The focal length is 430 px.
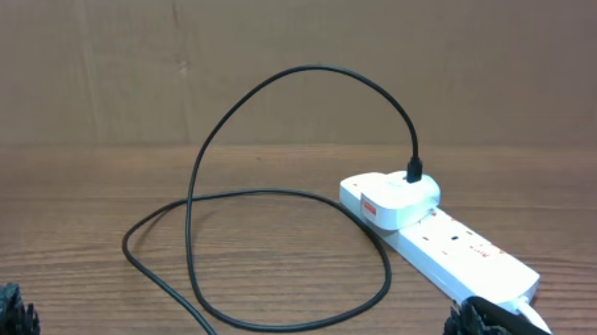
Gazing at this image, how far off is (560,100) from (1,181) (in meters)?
0.755

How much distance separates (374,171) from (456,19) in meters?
0.218

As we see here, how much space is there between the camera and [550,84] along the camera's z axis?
591 millimetres

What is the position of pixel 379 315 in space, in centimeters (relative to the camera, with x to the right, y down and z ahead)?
(6.1, 11.4, 33.7)

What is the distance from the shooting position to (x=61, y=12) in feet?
1.827

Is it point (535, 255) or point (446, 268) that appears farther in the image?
point (535, 255)

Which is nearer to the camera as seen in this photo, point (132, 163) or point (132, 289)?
point (132, 289)

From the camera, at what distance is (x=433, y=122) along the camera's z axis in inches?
24.33

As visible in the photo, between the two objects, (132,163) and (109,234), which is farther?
(132,163)

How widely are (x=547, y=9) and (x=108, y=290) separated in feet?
1.926

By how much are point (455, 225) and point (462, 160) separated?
0.674 feet

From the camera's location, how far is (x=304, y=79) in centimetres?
59.4

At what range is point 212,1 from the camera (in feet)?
1.805

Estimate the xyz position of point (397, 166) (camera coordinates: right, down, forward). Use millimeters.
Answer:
(125, -2, 563)

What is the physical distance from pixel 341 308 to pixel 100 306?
0.645ft

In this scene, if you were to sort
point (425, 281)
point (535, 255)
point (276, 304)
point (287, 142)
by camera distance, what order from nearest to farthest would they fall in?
point (276, 304) → point (425, 281) → point (535, 255) → point (287, 142)

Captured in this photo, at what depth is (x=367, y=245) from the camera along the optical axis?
0.416 meters

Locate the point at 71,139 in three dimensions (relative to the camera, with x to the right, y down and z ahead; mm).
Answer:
(-361, -44, 642)

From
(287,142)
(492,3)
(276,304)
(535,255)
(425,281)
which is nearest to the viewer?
(276,304)

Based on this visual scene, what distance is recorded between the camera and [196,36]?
1.868 feet

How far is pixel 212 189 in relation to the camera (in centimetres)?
51.2

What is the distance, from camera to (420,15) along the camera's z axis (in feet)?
1.818

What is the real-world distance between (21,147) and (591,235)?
74.8 cm
